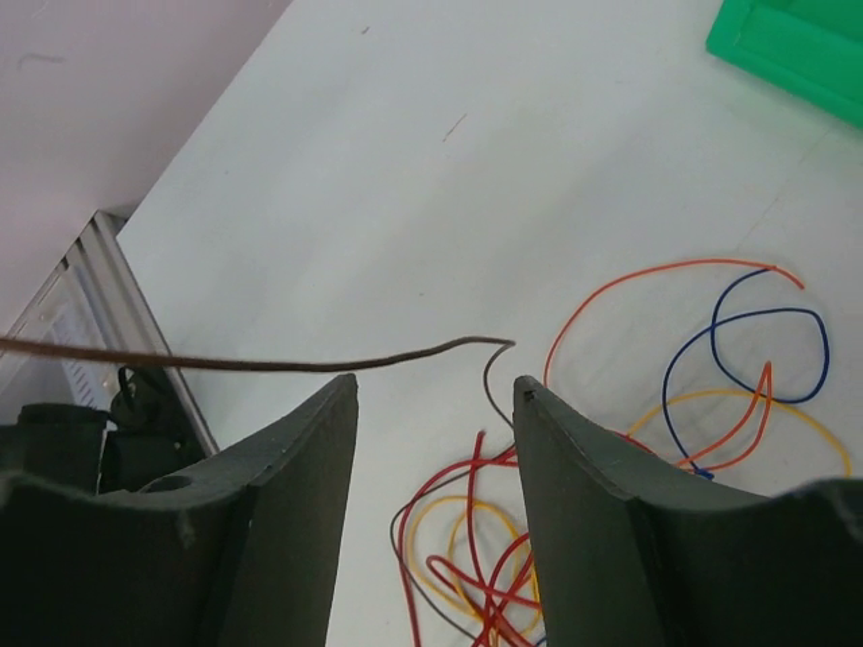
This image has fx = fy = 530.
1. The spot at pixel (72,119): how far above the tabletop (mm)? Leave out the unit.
71
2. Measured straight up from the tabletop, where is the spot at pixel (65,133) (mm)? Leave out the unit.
69
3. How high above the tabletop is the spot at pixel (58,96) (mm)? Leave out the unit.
90
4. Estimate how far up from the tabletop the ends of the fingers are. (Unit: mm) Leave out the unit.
180
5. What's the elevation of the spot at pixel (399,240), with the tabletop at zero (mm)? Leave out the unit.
0
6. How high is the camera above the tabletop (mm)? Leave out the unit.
313
